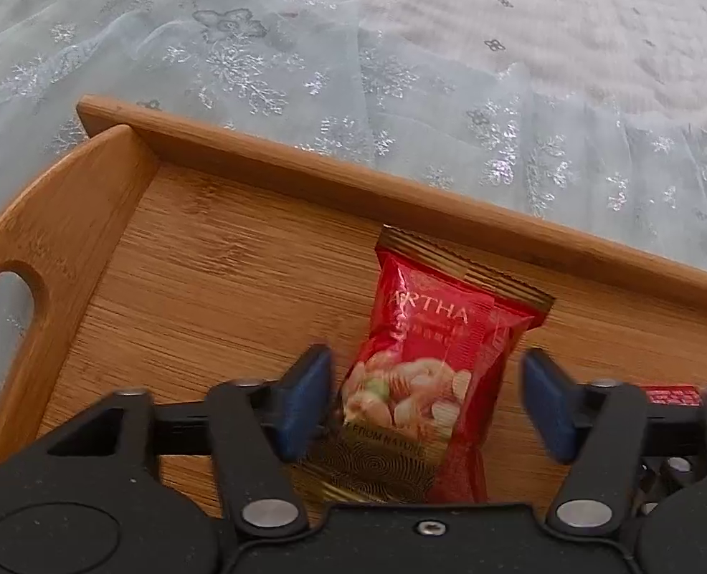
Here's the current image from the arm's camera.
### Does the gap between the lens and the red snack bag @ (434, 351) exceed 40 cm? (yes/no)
No.

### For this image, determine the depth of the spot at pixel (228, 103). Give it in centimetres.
23.8

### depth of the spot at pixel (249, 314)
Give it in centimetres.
18.2

